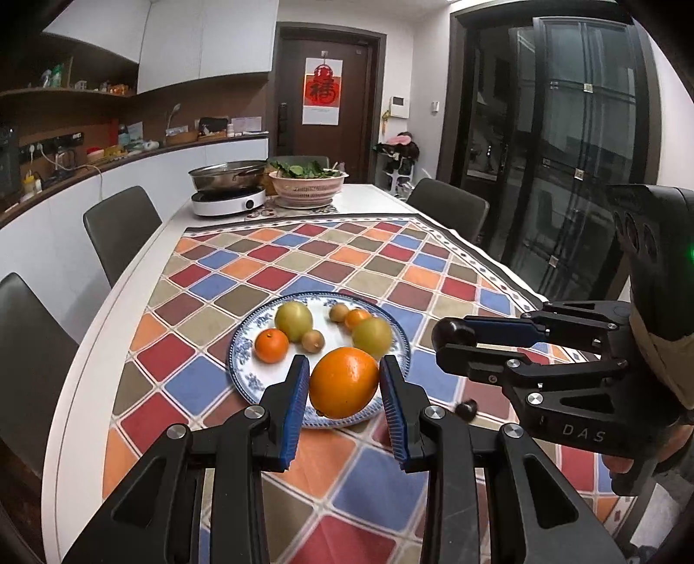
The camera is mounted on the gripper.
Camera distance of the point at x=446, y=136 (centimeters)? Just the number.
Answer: 161.9
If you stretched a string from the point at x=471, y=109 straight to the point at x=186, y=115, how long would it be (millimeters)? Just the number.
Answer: 2171
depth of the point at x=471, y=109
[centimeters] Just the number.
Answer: 145.8
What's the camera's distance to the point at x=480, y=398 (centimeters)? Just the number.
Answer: 26.6
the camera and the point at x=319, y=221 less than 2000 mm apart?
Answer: yes
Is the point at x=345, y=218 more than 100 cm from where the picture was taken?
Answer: no
